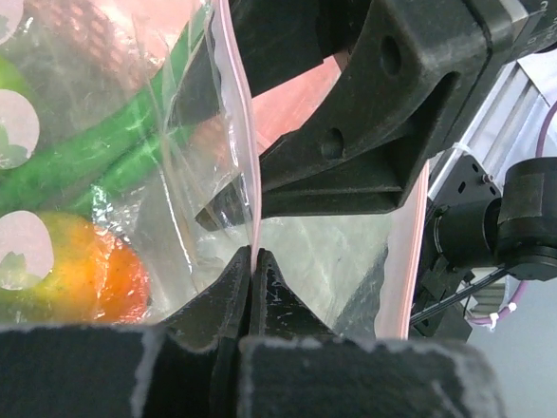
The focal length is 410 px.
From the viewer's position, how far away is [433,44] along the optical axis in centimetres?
7.6

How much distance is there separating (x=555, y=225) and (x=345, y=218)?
15.8 cm

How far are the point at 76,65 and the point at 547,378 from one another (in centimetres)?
55.6

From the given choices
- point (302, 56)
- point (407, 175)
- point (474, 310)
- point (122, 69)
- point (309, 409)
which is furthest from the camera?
point (474, 310)

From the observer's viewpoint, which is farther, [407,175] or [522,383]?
[522,383]

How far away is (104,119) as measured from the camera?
0.25 metres

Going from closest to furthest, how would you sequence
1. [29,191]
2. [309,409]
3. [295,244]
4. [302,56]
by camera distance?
[309,409], [302,56], [29,191], [295,244]

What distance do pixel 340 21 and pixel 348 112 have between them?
72 mm

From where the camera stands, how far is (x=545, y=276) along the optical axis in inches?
12.38

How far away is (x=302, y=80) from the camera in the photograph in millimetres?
369

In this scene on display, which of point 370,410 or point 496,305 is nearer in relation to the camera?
point 370,410

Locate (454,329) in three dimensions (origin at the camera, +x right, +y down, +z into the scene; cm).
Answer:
(17.4, 11.8, 40.2)

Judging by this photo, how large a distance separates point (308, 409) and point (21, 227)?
0.797ft

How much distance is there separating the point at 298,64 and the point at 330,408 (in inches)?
6.47

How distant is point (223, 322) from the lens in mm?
82

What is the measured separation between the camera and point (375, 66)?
89mm

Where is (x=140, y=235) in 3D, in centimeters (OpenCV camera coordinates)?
(-8.3, 1.6, 24.8)

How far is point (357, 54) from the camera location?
94 millimetres

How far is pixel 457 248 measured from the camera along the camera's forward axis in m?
0.38

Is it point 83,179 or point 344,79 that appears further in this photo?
point 83,179

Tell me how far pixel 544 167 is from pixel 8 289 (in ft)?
1.20

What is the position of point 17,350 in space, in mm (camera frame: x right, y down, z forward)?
(-21, 11, 32)

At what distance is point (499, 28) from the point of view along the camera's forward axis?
0.07 m
